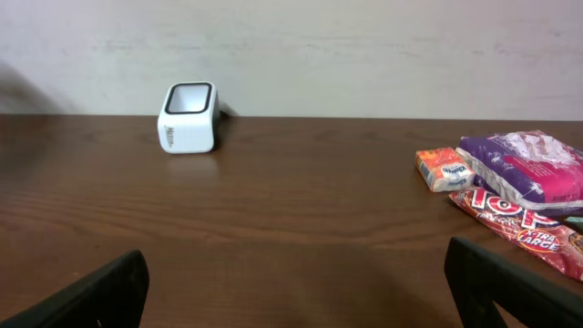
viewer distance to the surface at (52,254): 314 millimeters
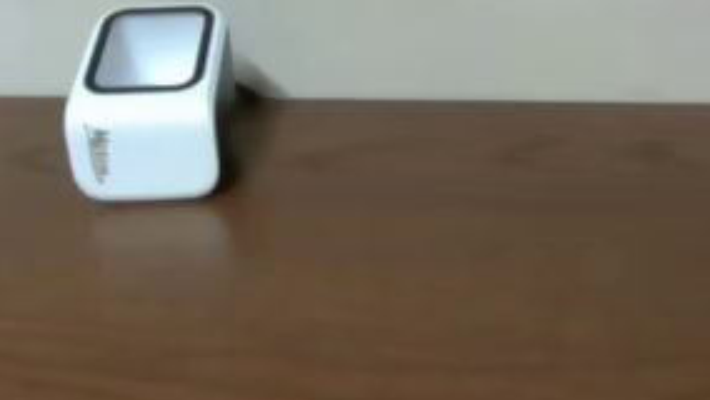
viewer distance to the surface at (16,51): 652 millimeters
